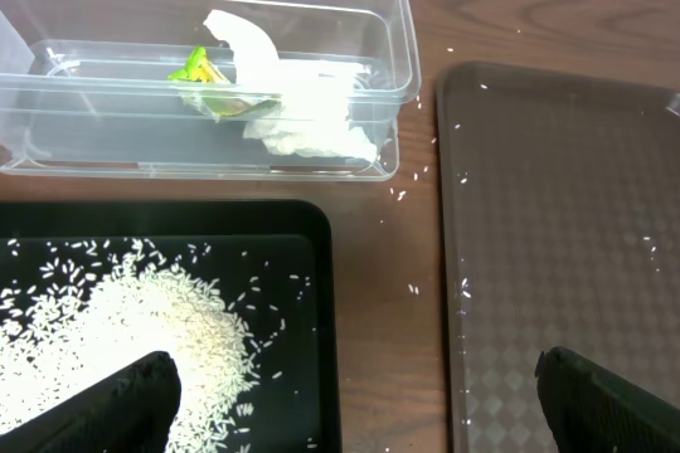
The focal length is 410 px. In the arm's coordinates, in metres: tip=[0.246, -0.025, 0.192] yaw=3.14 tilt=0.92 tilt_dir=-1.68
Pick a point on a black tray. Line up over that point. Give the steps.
Black tray: at (291, 253)
Spot straight below the gripper: (311, 407)
Offset right in the picture: about -0.021 m
Offset up in the picture: about 0.110 m
Picture right, in the arm's axes = (cos(yaw), sin(yaw)) = (cos(3.14), sin(3.14)) = (-1.000, 0.002)
Picture up, in the arm's axes = (-sin(yaw), cos(yaw)) = (-0.002, -1.000)
Move = offset right * picture right + offset up * picture up = -0.021 * (-1.000, 0.002) + 0.110 * (-0.002, -1.000) = (0.021, -0.110) m
New position = tip + move = (0.246, -0.025) + (0.021, -0.110) = (0.267, -0.135) m
Length of the move = sqrt(0.021^2 + (-0.110)^2) = 0.112 m
Already lined up (within 0.02 m)? 0.112 >= 0.02, so no
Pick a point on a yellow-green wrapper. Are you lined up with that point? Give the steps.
Yellow-green wrapper: at (203, 68)
Spot straight below the gripper: (311, 407)
Offset right in the picture: about -0.109 m
Offset up in the picture: about 0.268 m
Picture right, in the arm's axes = (cos(yaw), sin(yaw)) = (cos(3.14), sin(3.14)) = (-1.000, 0.002)
Picture up, in the arm's axes = (-sin(yaw), cos(yaw)) = (-0.002, -1.000)
Move = offset right * picture right + offset up * picture up = -0.109 * (-1.000, 0.002) + 0.268 * (-0.002, -1.000) = (0.108, -0.268) m
New position = tip + move = (0.246, -0.025) + (0.108, -0.268) = (0.354, -0.293) m
Length of the move = sqrt(0.108^2 + (-0.268)^2) = 0.289 m
Lined up (within 0.02 m)? 0.289 >= 0.02, so no
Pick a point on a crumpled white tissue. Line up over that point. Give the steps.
Crumpled white tissue: at (304, 106)
Spot straight below the gripper: (311, 407)
Offset right in the picture: about -0.018 m
Offset up in the picture: about 0.182 m
Picture right, in the arm's axes = (cos(yaw), sin(yaw)) = (cos(3.14), sin(3.14)) = (-1.000, 0.002)
Picture up, in the arm's axes = (-sin(yaw), cos(yaw)) = (-0.002, -1.000)
Move = offset right * picture right + offset up * picture up = -0.018 * (-1.000, 0.002) + 0.182 * (-0.002, -1.000) = (0.018, -0.182) m
New position = tip + move = (0.246, -0.025) + (0.018, -0.182) = (0.264, -0.207) m
Length of the move = sqrt(0.018^2 + (-0.182)^2) = 0.183 m
Already lined up (within 0.02 m)? 0.183 >= 0.02, so no
